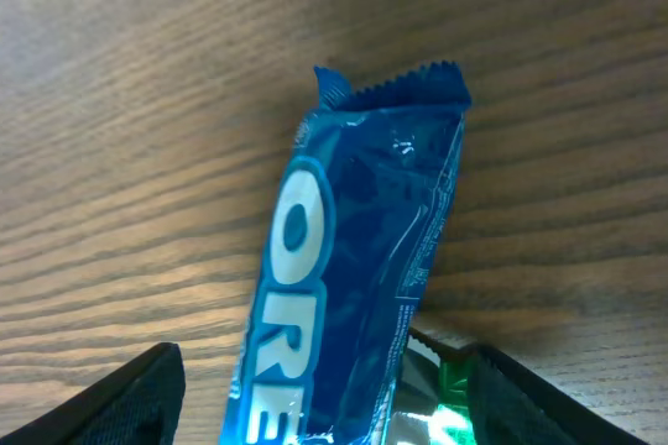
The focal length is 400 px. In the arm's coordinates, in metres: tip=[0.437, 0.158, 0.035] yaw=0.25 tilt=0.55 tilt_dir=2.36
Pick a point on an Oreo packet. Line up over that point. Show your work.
Oreo packet: at (355, 247)
Where the gripper would land: (322, 360)
Error right in the image ≈ 0.008 m
Error up in the image ≈ 0.028 m
Image right, in the arm's axes = (cos(yaw), sin(yaw)) = (cos(0.25), sin(0.25)) = (0.969, 0.247)
Image up, in the arm's axes = (-sin(yaw), cos(yaw)) = (-0.247, 0.969)
Move = error right × image right + error up × image up = 0.008 × (0.969, 0.247) + 0.028 × (-0.247, 0.969) = (0.001, 0.029) m
Target = tip + move = (0.437, 0.158) + (0.001, 0.029) = (0.438, 0.187) m
Distance to move = √(0.001² + 0.029²) = 0.029 m
Lined up already (within 0.02 m)? 0.029 ≥ 0.02, so no
